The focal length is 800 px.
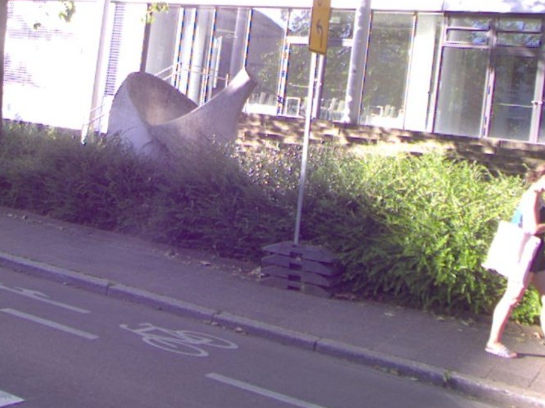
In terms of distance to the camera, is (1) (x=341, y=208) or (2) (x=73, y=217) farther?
(2) (x=73, y=217)

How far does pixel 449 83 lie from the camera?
22269 mm

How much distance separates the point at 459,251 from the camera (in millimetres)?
8312

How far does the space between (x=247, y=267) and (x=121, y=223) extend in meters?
1.88

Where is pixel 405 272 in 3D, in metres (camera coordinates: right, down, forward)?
(1.30, 0.64, 8.35)

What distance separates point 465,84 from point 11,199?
15.0 m

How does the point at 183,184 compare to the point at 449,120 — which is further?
the point at 449,120

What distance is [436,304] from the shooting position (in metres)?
8.42

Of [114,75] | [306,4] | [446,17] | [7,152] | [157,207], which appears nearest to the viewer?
[157,207]

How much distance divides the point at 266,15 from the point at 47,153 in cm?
1919

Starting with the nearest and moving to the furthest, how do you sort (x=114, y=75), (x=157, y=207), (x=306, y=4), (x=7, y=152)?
(x=157, y=207), (x=7, y=152), (x=306, y=4), (x=114, y=75)

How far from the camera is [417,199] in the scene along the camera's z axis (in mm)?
8976

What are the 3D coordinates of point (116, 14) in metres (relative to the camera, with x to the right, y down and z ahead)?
(-5.21, -6.07, 25.90)

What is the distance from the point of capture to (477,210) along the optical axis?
8462 millimetres

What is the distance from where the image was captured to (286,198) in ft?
30.0

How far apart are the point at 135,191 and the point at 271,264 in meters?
2.35

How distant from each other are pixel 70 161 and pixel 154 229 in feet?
5.36

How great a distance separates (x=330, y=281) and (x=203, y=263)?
1.68m

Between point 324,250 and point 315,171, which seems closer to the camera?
point 324,250

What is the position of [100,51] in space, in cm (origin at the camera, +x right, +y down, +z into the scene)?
(-474, -401, 2136)

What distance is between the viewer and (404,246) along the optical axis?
8.48m

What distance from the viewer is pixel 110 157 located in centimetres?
1028

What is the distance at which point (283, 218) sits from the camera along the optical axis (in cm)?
917
